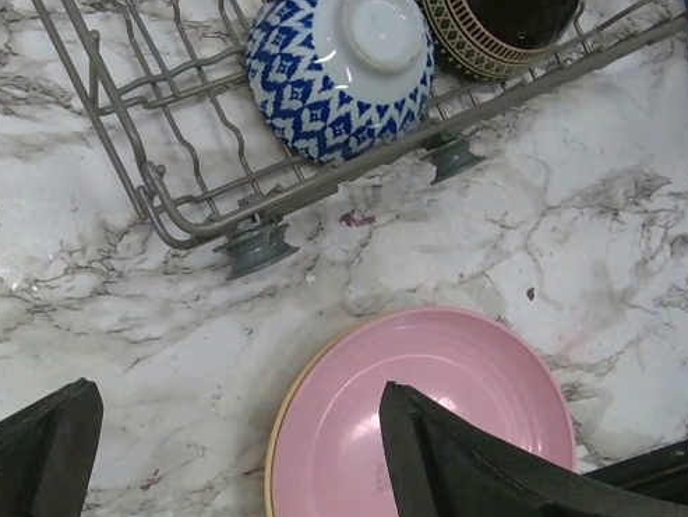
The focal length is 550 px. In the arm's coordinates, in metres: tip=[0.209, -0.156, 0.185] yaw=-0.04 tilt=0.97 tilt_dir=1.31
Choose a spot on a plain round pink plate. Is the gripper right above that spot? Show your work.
Plain round pink plate: pixel (330, 495)
Spot straight below the gripper: (160, 378)
Gap right in the picture: about 0.101 m
Gap up in the picture: about -0.071 m
Picture right, in the arm's axes = (cos(yaw), sin(yaw)) = (cos(-0.04), sin(-0.04)) = (0.999, -0.040)
Picture up, in the arm's axes = (-sin(yaw), cos(yaw)) = (0.040, 0.999)
Move = gap right * picture right + gap up * picture up = 0.101 * (0.999, -0.040) + (-0.071) * (0.040, 0.999) = (0.098, -0.075) m
Goal = tip + move = (0.209, -0.156) + (0.098, -0.075) = (0.307, -0.231) m
Distance to move = sqrt(0.098^2 + (-0.075)^2) = 0.123 m
Lined up (within 0.02 m)? 0.123 >= 0.02, so no
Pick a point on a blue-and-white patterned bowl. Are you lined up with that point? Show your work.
Blue-and-white patterned bowl: pixel (338, 55)
Spot straight below the gripper: (160, 378)
Gap right in the picture: about 0.081 m
Gap up in the picture: about 0.167 m
Picture right, in the arm's axes = (cos(yaw), sin(yaw)) = (cos(-0.04), sin(-0.04)) = (0.999, -0.040)
Picture up, in the arm's axes = (-sin(yaw), cos(yaw)) = (0.040, 0.999)
Move = gap right * picture right + gap up * picture up = 0.081 * (0.999, -0.040) + 0.167 * (0.040, 0.999) = (0.088, 0.164) m
Goal = tip + move = (0.209, -0.156) + (0.088, 0.164) = (0.297, 0.008) m
Distance to move = sqrt(0.088^2 + 0.164^2) = 0.186 m
Lined up (within 0.02 m)? 0.186 >= 0.02, so no
